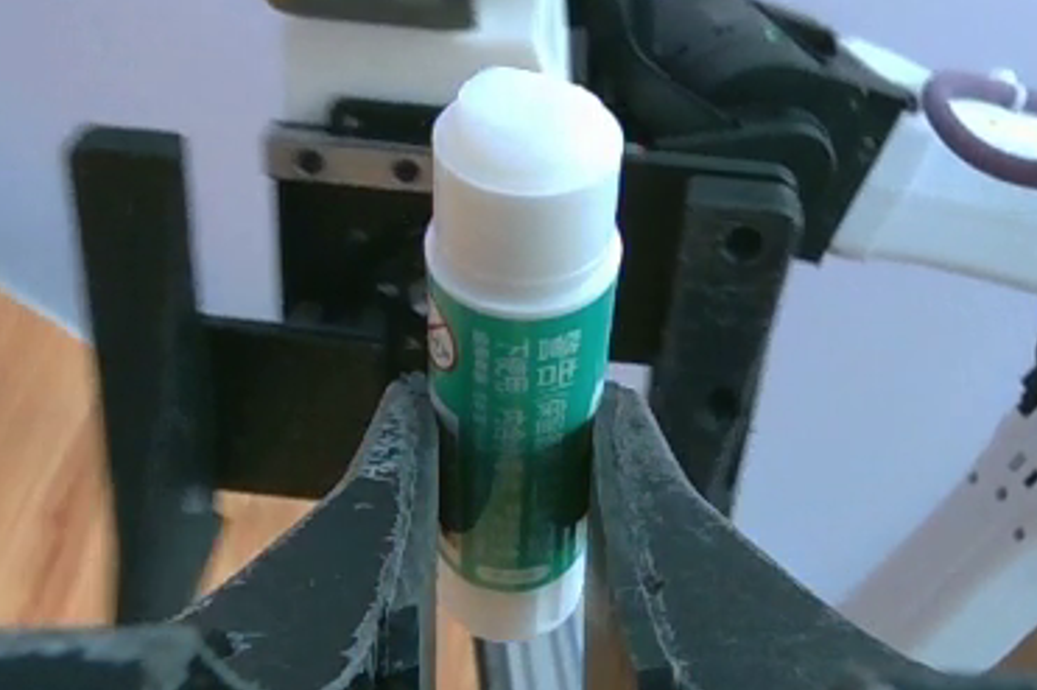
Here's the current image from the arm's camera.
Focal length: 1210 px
(1) For my lab report, what is the width of the glue stick?
Solution: approximately 1.8 cm
(2) Looking at this photo, what's the depth of the glue stick?
Solution: approximately 10.9 cm
